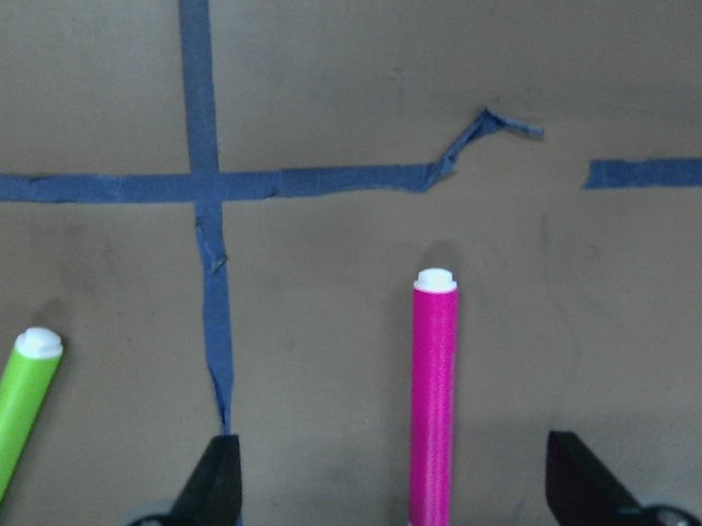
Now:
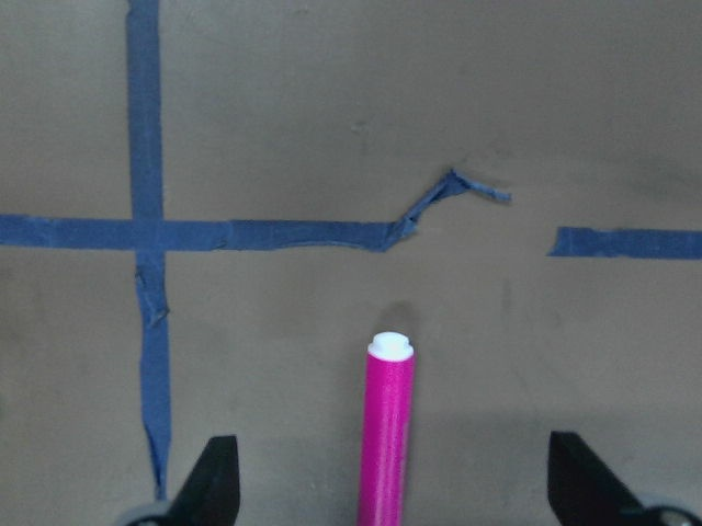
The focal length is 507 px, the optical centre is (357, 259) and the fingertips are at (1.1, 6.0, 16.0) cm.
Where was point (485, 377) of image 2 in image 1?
[526, 310]
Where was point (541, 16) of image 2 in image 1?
out of view
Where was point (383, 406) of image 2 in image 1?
[431, 337]
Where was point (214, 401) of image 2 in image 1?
[272, 342]
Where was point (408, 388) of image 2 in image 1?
[453, 320]
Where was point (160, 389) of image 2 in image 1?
[222, 332]
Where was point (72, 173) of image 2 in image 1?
[135, 132]
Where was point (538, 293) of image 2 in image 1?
[574, 225]
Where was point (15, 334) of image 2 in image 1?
[89, 286]
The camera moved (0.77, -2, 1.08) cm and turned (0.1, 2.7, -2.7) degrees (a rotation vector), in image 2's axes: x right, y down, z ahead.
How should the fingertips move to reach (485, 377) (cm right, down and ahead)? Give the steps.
Same point in image 1: (526, 310)
Lens distortion: small
Corrected for the turn = (526, 310) rotated by (-0.1, -2.7, 2.7) degrees = (497, 317)
Disparity in y = 317 - 377 = -60 px
Pixels from centre = 317 - 259 = 58 px
Depth = (focal length × move down - pixels from centre × move ahead) / disparity = (507 × (-2) - 58 × 1.08) / (-60) = (-1014 - 62.64) / (-60) = -1076.64 / (-60) = 17.9 cm
Right of the camera = (x - centre x) × depth / focal length = (485 - 357) × 17.9 / 507 = 4.5 cm
Down from the camera = (y - centre y) × depth / focal length = (377 - 259) × 17.9 / 507 = 4.2 cm
From the fingertips = (right, down, depth) - fingertips = (4.5, 4.2, 17.9) - (1.1, 6.0, 16.0) = (3.4, -1.8, 1.9) cm
Between the fingers? no
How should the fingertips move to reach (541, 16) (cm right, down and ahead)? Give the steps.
Same point in image 1: out of view, so can't triangulate
Depth by eye ≈ 16.0 cm
Right of the camera = (x - centre x) × depth / focal length = (541 - 357) × 16.0 / 507 = 5.8 cm
Down from the camera = (y - centre y) × depth / focal length = (16 - 259) × 16.0 / 507 = -7.7 cm
From the fingertips = (right, down, depth) - fingertips = (5.8, -7.7, 16.0) - (1.1, 6.0, 16.0) = (4.7, -13.7, 0.0) cm
Between the fingers? no
